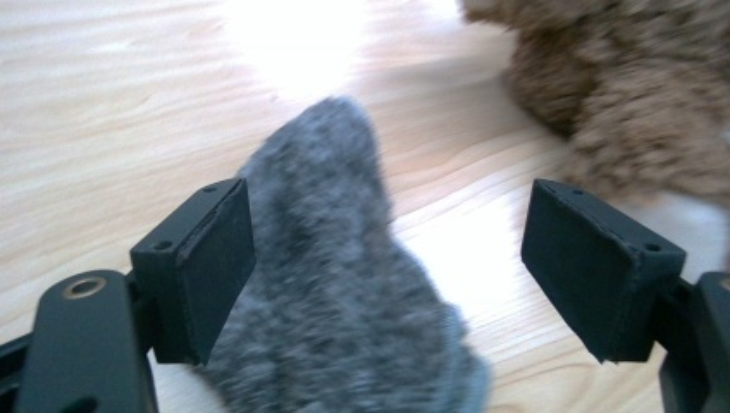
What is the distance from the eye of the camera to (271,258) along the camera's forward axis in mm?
164

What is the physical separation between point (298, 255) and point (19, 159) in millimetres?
171

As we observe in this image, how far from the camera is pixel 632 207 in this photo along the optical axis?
0.509 ft

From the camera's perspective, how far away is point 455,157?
0.222 meters

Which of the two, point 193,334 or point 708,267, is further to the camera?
point 708,267

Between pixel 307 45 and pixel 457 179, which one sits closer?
pixel 457 179

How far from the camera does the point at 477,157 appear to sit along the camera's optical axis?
0.731 ft

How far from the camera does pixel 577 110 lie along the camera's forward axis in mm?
218

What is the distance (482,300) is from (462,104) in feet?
0.443

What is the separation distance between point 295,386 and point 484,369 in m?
0.076

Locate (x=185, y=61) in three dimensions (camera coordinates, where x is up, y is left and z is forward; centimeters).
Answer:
(10.0, 12.4, 25.6)

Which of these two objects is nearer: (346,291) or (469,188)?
(346,291)

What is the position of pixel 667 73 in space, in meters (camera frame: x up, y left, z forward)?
(0.063, -0.141, 0.173)

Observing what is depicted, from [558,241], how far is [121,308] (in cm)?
9.1

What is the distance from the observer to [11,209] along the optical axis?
18.5cm

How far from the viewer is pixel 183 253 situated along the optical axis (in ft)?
0.225

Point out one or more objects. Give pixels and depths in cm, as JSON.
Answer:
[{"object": "grey sock", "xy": [336, 284], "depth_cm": 14.9}]

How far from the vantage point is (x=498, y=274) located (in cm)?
18.2
